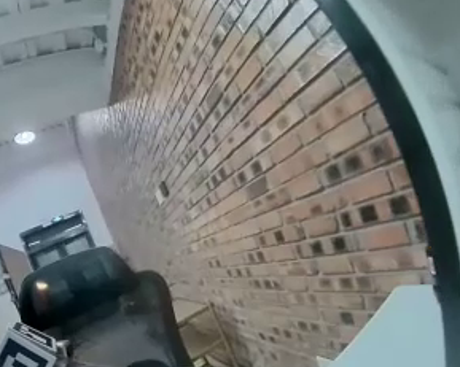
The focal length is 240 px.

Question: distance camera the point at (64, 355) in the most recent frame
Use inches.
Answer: ~8.0 in

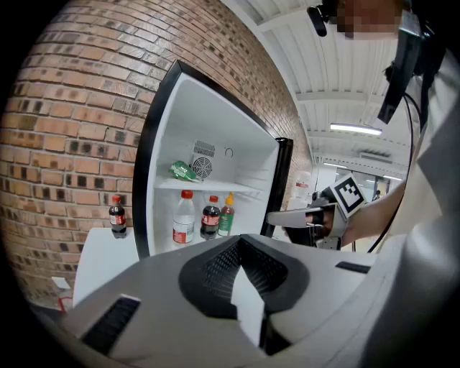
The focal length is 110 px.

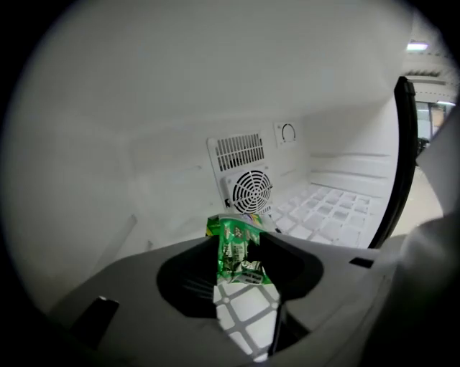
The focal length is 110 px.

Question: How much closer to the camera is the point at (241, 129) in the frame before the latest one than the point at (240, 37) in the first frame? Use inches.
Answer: 14.9 in

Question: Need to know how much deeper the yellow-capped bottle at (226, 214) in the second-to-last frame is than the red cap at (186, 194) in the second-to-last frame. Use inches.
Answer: ~4.5 in

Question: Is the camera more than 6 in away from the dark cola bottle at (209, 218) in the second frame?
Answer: yes

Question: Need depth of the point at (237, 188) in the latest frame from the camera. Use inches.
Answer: ~6.7 in

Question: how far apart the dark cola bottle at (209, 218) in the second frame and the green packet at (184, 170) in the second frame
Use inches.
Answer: ~6.9 in

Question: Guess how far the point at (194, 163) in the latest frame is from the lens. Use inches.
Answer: ~5.4 in

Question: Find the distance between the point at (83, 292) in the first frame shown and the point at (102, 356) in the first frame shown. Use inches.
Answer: ~7.7 in

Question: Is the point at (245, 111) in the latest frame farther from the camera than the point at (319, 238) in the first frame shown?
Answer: no

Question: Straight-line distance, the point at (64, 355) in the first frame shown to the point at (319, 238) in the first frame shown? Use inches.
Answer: ~25.2 in

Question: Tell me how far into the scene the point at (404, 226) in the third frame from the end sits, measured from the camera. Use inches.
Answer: ~17.8 in

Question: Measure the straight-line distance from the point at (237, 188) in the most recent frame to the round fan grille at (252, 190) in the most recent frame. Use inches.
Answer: ~1.0 in

